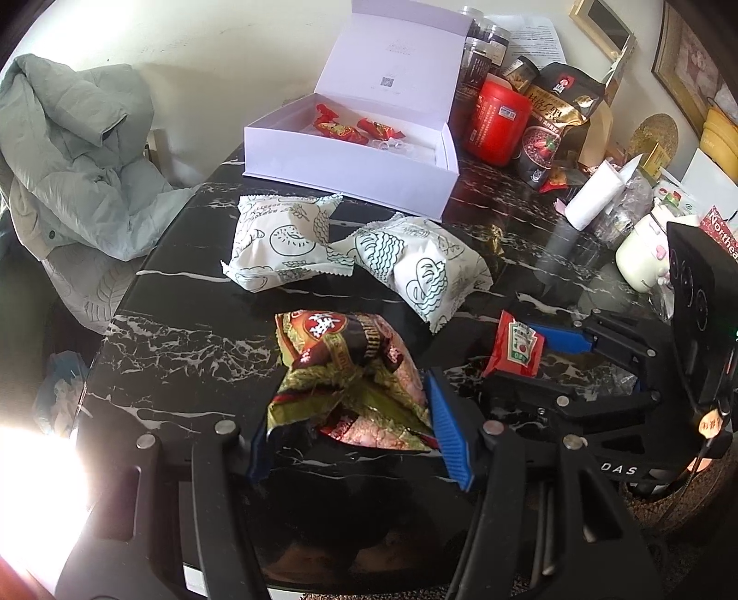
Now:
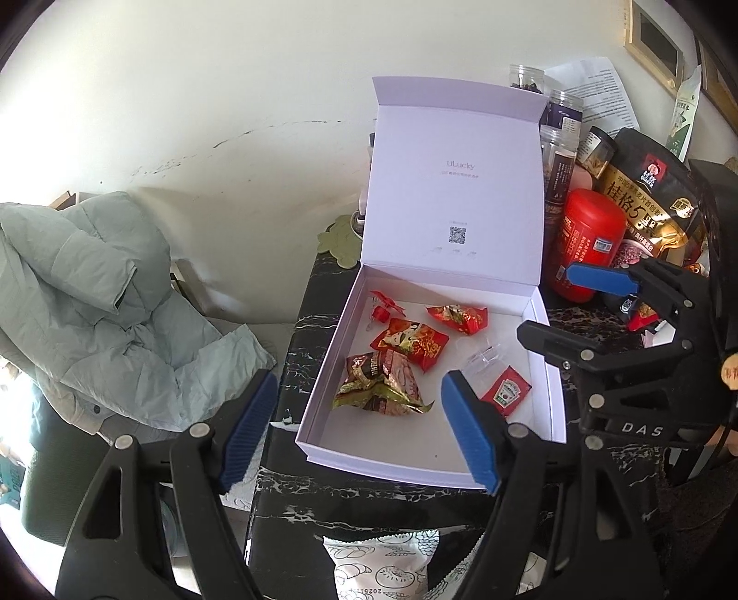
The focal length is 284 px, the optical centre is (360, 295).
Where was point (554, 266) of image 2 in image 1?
[469, 130]
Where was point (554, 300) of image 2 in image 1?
[468, 156]
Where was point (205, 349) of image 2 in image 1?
[164, 194]
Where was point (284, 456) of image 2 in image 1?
[224, 174]
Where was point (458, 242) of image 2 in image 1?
[387, 85]
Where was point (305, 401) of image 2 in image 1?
hidden
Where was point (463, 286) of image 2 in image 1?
[387, 115]
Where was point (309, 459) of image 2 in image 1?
[245, 173]
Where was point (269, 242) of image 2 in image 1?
[241, 113]
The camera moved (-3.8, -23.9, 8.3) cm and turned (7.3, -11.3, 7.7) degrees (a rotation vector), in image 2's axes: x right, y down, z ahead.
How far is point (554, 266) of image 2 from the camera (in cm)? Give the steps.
In image 1: (469, 130)
Lens distortion: too large to triangulate
Estimated depth: about 34.9 cm
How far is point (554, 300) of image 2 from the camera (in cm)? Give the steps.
In image 1: (468, 156)
Lens distortion: too large to triangulate
Estimated depth: about 35.5 cm
